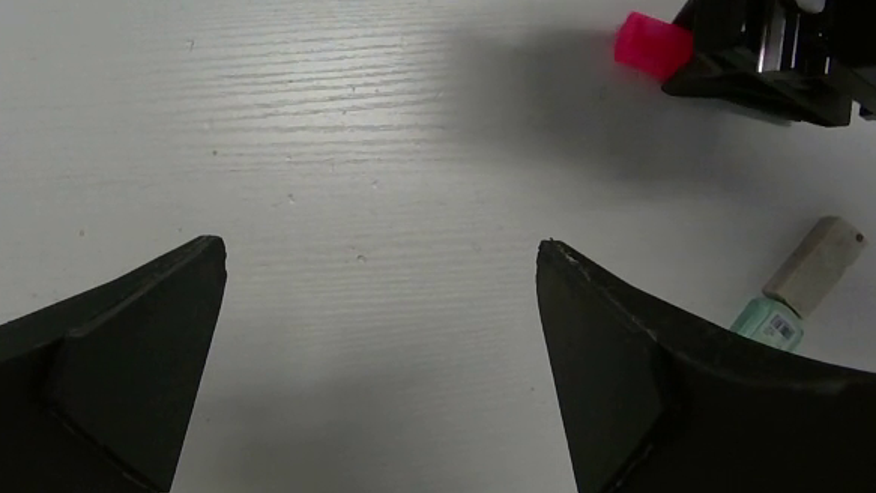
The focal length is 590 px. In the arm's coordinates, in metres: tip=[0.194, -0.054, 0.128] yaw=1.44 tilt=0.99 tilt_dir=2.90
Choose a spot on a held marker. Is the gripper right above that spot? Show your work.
Held marker: pixel (652, 42)
Going straight down, the gripper lands at: (345, 248)
Gap right in the image ≈ 0.144 m
Gap up in the image ≈ 0.098 m
Image right, in the arm's axes = (cos(yaw), sin(yaw)) = (cos(1.44), sin(1.44)) = (0.130, 0.991)
Image up, in the arm's axes = (-sin(yaw), cos(yaw)) = (-0.991, 0.130)
Move = gap right · image right + gap up · image up = 0.144 · (0.130, 0.991) + 0.098 · (-0.991, 0.130) = (-0.078, 0.155) m
Goal = tip + move = (0.194, -0.054) + (-0.078, 0.155) = (0.116, 0.101) m
Distance to move = √((-0.078)² + 0.155²) = 0.174 m
Lined up (within 0.02 m)? 0.174 ≥ 0.02, so no
